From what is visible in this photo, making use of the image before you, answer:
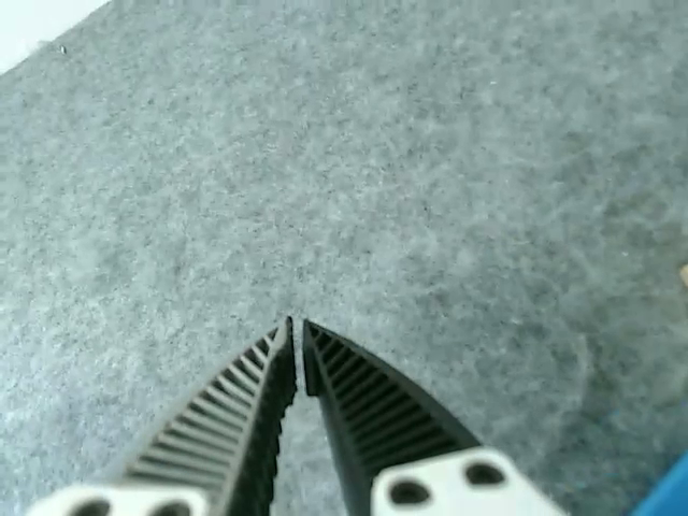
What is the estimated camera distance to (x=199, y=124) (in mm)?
236

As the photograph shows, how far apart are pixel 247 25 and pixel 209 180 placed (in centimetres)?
8.3

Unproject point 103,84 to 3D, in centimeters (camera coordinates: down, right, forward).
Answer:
(-9.2, -12.5, 26.5)

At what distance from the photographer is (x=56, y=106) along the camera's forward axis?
27.2 cm

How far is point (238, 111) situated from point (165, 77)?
0.175 feet

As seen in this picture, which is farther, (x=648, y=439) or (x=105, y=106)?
(x=105, y=106)

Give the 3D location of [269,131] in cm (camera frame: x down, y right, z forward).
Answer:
(-5.5, -2.9, 21.8)

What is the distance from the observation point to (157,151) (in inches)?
9.43

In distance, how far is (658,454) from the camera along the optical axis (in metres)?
0.141

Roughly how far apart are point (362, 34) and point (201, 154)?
90mm

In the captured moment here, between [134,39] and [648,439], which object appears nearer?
[648,439]

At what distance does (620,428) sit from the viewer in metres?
0.145

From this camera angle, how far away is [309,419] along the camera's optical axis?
167 millimetres

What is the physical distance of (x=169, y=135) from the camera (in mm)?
241

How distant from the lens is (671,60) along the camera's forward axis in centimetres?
16.9

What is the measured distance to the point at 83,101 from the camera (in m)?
0.267

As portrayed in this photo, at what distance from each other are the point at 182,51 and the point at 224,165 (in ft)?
0.252

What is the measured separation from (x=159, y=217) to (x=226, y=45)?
0.092m

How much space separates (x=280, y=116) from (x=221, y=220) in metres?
0.054

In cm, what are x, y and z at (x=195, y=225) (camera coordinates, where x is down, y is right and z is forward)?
(-1.3, -6.2, 21.6)
